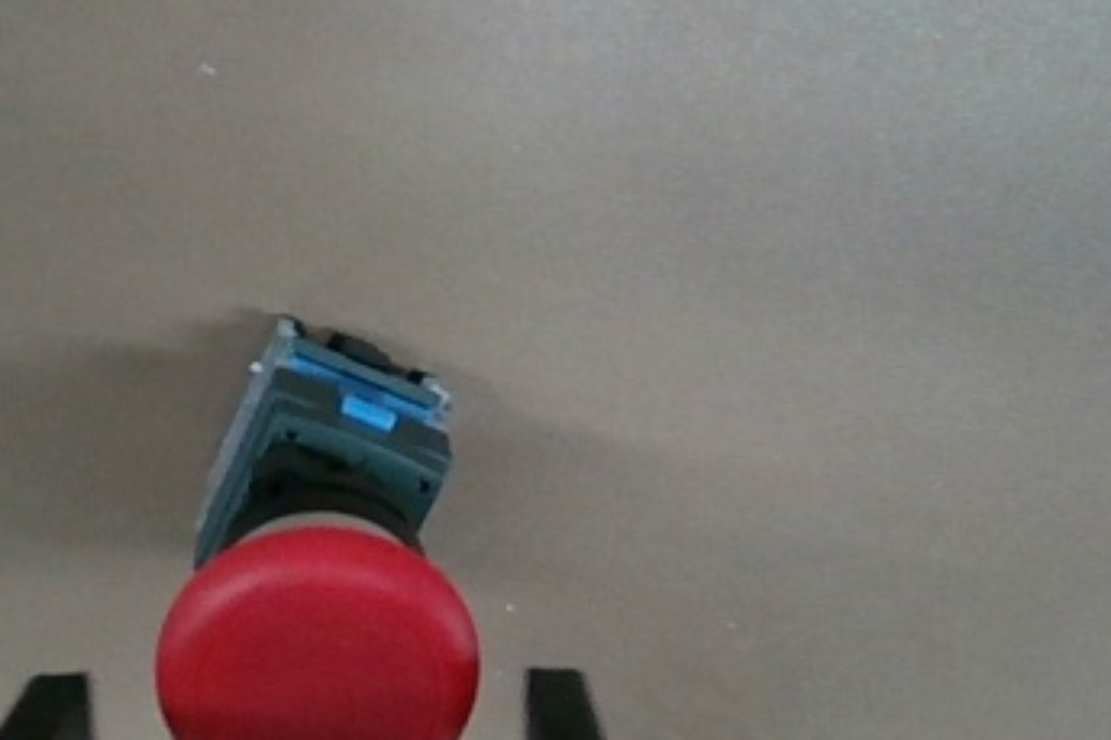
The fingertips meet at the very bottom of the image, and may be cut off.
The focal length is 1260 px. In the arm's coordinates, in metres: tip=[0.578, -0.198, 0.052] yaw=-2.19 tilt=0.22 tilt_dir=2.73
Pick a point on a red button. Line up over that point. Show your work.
Red button: at (318, 654)
Where the gripper would land: (309, 736)
Error right in the image ≈ 0.002 m
Error up in the image ≈ 0.021 m
Image right, in the arm's axes = (cos(yaw), sin(yaw)) = (cos(-2.19), sin(-2.19)) = (-0.580, -0.814)
Image up, in the arm's axes = (-sin(yaw), cos(yaw)) = (0.814, -0.580)
Move = error right × image right + error up × image up = 0.002 × (-0.580, -0.814) + 0.021 × (0.814, -0.580) = (0.016, -0.014) m
Goal = tip + move = (0.578, -0.198) + (0.016, -0.014) = (0.594, -0.212) m
Distance to move = √(0.016² + (-0.014)²) = 0.021 m
Lined up before moving (within 0.02 m)? 0.021 ≥ 0.02, so no
